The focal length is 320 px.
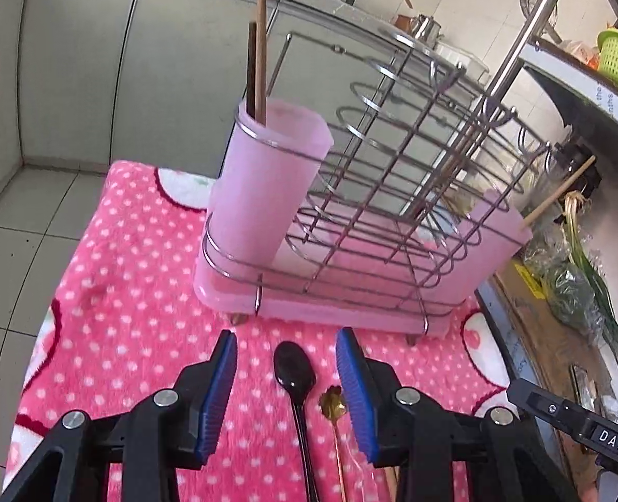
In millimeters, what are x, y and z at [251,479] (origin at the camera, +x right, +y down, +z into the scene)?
(-37, 158, 177)

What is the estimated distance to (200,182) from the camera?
1.166 feet

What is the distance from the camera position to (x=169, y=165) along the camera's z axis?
99.3cm

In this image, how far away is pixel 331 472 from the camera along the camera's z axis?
20.2 cm

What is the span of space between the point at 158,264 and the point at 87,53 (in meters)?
0.859

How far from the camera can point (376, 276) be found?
1.036ft

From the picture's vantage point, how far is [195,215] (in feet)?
1.055

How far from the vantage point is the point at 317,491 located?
187 mm

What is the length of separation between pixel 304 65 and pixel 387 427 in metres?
0.977

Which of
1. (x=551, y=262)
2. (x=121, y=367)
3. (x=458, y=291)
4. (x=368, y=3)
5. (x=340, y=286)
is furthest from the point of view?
(x=368, y=3)

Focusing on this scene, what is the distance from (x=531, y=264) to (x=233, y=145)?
634 mm

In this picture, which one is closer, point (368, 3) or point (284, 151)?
point (284, 151)

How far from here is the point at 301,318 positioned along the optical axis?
0.862ft

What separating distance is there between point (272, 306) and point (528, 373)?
42.1 centimetres

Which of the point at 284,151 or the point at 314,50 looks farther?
the point at 314,50

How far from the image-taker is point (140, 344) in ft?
0.690

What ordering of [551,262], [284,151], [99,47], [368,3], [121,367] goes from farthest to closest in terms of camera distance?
[368,3]
[99,47]
[551,262]
[121,367]
[284,151]

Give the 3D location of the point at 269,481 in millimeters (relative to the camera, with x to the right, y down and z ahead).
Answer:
(-25, 162, 181)

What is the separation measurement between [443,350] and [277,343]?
0.205 metres

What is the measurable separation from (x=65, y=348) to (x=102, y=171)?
1.009 m

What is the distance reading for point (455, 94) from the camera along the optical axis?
0.980 meters

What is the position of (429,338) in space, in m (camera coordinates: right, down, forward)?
(0.142, 0.101, 0.347)

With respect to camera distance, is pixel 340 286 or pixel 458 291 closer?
pixel 340 286
